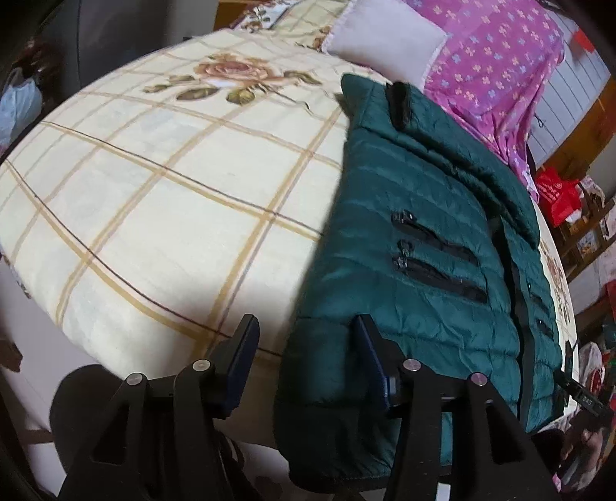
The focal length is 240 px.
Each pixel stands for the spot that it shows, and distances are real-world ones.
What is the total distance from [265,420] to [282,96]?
0.38 m

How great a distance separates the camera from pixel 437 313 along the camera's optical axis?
14.4cm

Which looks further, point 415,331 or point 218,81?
point 218,81

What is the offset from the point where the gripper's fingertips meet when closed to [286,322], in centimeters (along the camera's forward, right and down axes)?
(1.5, -1.3, 0.5)

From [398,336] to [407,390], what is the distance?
6.6cm

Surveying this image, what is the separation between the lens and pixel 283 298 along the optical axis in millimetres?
152

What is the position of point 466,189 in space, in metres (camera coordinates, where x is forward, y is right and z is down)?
(0.269, 0.223, -0.097)

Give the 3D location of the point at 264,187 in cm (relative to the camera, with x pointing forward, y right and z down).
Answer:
(19.2, -3.6, -6.0)

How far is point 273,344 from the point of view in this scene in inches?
5.36

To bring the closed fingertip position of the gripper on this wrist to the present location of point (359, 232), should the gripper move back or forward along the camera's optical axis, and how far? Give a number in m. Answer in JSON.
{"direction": "forward", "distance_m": 0.029}

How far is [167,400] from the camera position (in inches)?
2.43

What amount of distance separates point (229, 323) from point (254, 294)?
0.03 meters

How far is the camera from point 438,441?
0.04 metres

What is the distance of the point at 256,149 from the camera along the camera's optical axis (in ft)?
0.70

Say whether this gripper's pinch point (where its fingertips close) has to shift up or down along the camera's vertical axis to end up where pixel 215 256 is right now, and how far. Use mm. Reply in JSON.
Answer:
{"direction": "up", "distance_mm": 36}

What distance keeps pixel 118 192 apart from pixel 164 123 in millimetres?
110

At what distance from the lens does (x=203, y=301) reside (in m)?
0.13

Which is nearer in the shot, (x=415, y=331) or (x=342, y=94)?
(x=415, y=331)

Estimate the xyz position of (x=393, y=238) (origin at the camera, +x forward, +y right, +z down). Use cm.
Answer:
(16.9, 6.4, -1.5)

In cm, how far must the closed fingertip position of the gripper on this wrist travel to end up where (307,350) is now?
2.1

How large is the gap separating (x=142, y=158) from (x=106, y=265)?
0.11 meters

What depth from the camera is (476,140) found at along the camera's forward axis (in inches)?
10.35

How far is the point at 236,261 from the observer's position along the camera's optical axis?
154 mm

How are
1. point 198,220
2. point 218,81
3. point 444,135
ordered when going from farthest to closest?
point 218,81, point 444,135, point 198,220

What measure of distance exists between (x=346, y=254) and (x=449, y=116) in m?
0.30

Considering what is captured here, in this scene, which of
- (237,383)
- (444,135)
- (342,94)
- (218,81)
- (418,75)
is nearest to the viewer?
(237,383)

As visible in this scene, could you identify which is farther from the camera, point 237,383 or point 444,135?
point 444,135
